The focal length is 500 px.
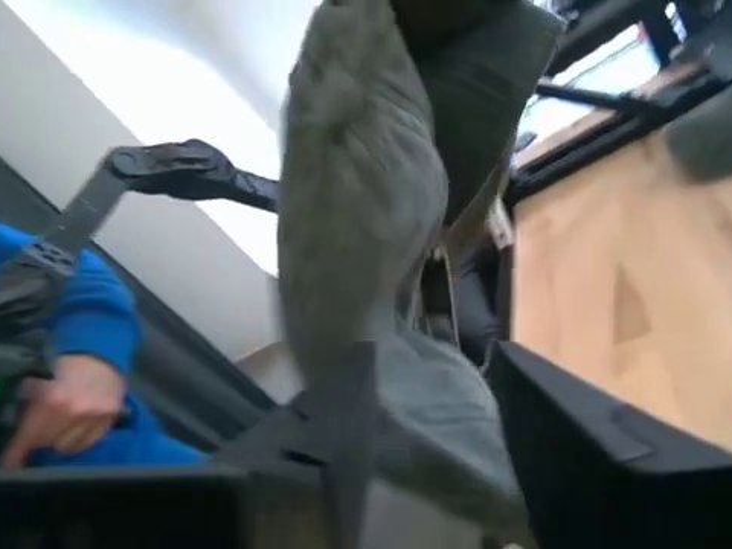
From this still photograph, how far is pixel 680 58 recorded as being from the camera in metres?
0.696

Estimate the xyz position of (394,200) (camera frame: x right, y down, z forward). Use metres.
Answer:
(0.008, -0.021, 0.140)

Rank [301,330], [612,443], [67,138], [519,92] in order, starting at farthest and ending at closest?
[67,138] > [519,92] > [301,330] > [612,443]

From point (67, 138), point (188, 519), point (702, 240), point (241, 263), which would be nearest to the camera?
point (188, 519)

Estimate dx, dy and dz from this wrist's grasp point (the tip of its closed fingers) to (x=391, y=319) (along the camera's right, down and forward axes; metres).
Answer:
(-0.010, -0.006, 0.028)

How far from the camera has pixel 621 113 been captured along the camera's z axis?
0.654 metres

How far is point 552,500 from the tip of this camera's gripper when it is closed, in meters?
0.038

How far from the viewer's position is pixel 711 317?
1.234 feet

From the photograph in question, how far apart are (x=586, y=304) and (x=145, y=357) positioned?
2.061m

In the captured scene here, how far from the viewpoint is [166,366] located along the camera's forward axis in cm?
220.5

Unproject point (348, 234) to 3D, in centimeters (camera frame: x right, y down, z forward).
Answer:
(-0.5, -1.1, 13.9)

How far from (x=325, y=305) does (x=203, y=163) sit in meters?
0.450

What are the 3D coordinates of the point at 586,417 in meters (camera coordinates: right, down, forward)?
(0.031, 0.020, 0.068)

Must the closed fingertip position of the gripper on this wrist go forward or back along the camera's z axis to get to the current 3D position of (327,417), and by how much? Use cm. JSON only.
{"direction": "back", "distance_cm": 3.9}

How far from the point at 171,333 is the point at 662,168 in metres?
2.139

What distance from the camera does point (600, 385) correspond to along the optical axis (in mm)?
402

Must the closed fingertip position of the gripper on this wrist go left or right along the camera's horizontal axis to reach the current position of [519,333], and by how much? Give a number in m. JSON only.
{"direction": "right", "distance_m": 0.151}

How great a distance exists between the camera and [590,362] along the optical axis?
42.7cm

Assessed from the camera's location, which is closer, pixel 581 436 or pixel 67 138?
pixel 581 436

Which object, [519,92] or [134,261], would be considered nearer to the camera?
[519,92]

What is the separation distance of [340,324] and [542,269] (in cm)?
50.7

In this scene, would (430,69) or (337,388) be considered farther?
(430,69)

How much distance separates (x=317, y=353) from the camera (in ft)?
0.443

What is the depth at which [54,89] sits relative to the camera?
2.611 m

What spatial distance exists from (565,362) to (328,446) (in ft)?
1.427

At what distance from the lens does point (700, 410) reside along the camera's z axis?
0.327 metres

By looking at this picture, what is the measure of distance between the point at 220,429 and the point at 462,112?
2.326 metres
